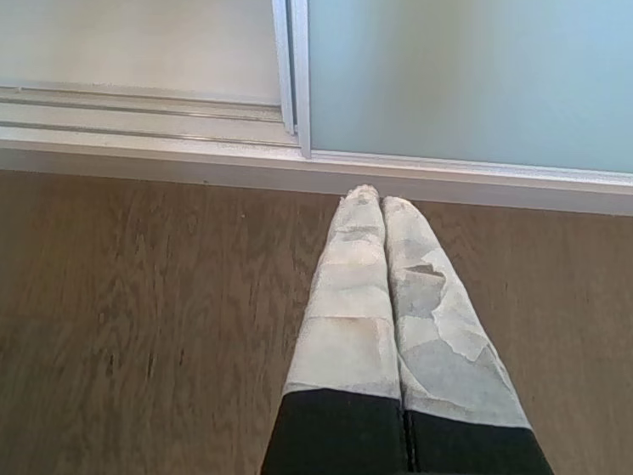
* **the spot at pixel (207, 463) depth (from camera):** 664 mm
* **range the spot at pixel (207, 463) to the floor track located at (36, 106):** 558 mm
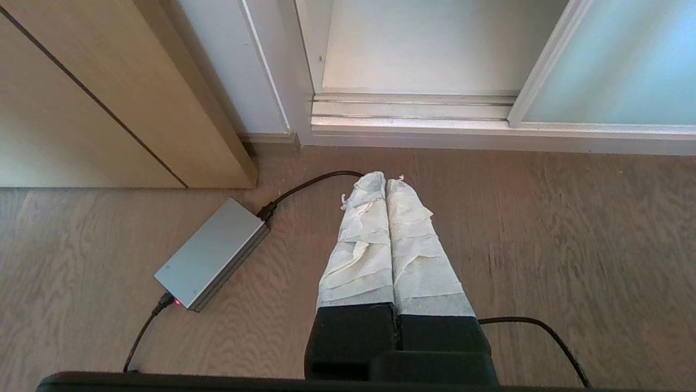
* **the grey power brick located at (212, 252) depth (from camera):** 690 mm
* **range the grey power brick located at (212, 252) to the spot at pixel (534, 127):** 723 mm
